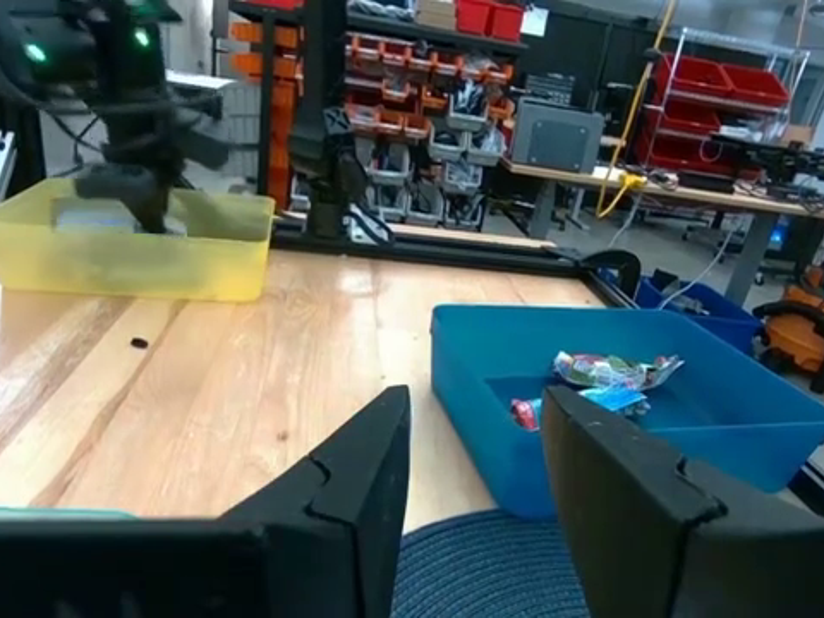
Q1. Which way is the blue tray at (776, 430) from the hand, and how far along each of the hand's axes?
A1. 8.6 inches right, 5.7 inches down, 8.5 inches forward

